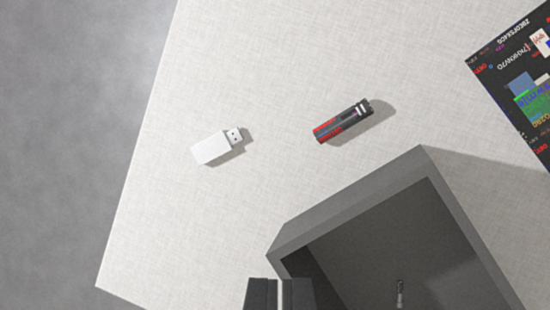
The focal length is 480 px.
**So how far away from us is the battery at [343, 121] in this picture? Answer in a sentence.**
It's 0.379 m away.

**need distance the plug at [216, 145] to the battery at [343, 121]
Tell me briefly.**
approx 0.110 m

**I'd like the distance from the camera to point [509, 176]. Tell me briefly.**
Roughly 0.375 m from the viewpoint.

